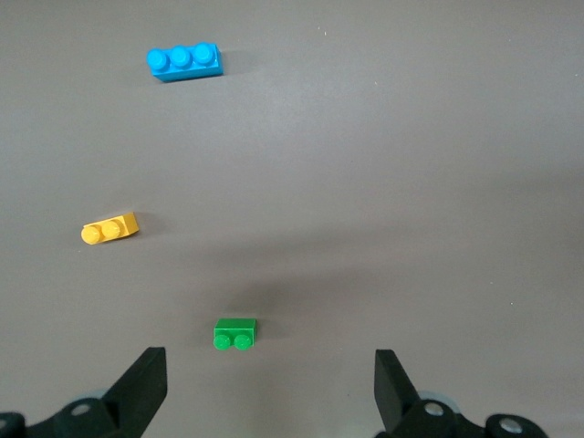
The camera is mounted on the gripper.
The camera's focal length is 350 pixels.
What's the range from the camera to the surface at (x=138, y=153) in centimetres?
About 54.4 cm.
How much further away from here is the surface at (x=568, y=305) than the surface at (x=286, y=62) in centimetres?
Around 8.2 cm, I think.
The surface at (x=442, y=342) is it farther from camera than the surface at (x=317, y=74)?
Yep
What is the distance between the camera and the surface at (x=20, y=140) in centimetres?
Around 53.5 cm.
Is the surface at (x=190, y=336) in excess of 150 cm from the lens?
Nope
